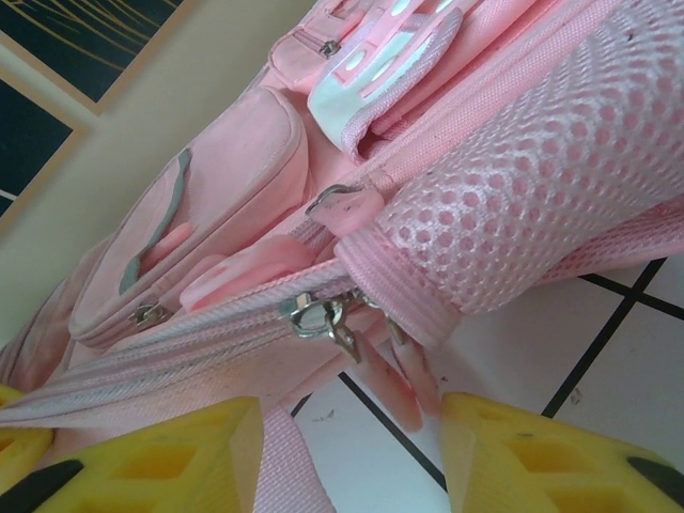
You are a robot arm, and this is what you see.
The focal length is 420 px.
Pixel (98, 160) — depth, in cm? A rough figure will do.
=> Around 53 cm
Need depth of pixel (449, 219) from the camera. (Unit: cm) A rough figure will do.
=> Around 8 cm
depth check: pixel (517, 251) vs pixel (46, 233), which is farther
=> Pixel (46, 233)
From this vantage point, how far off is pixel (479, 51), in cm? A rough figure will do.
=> Around 15 cm
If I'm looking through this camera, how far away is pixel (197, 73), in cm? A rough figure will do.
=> Around 54 cm
